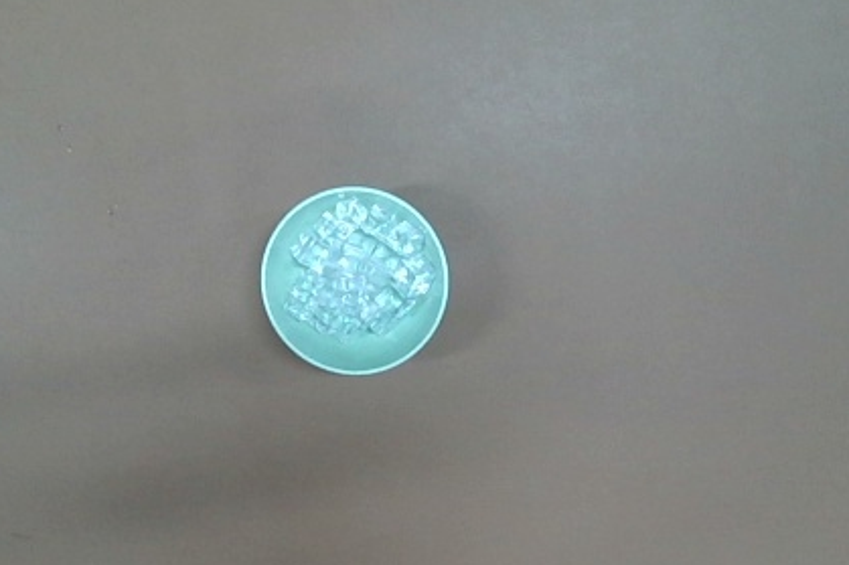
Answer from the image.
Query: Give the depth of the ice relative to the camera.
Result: 23.0 inches
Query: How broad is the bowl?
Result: 5.4 inches
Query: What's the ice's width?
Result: 3.8 inches
